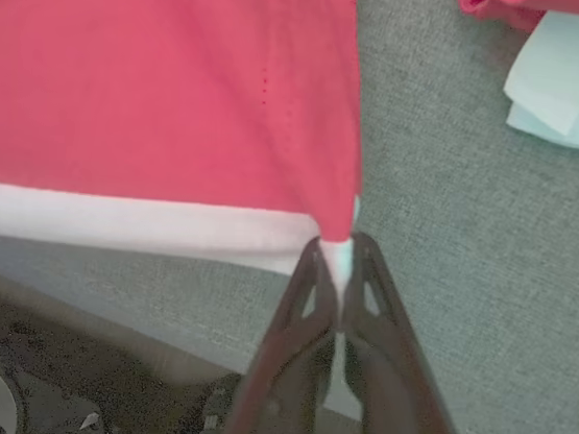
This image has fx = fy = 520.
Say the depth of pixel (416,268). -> Approximately 175 mm.
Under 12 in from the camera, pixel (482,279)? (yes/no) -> yes
